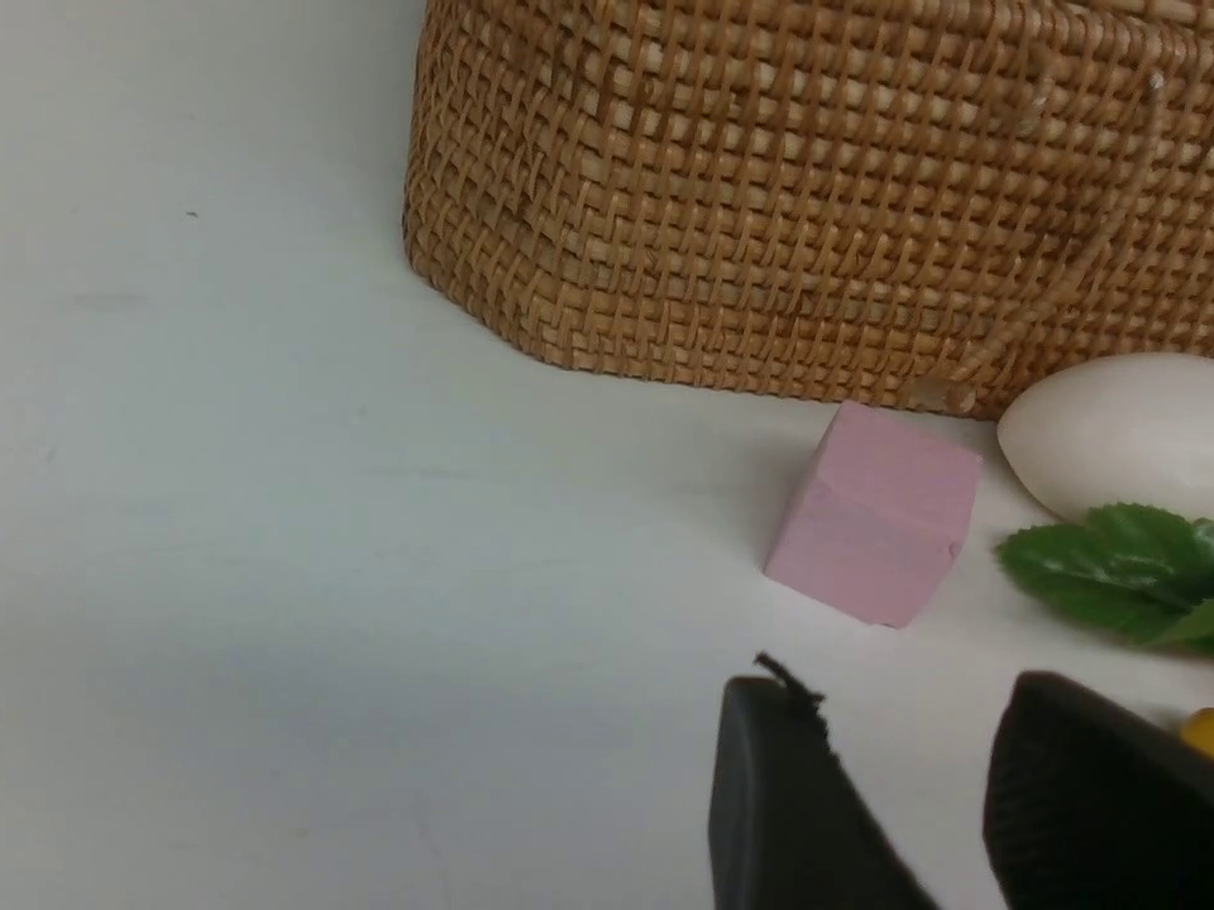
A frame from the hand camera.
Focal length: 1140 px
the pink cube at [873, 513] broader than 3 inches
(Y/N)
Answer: N
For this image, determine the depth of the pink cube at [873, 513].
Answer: Looks like 9.7 inches.
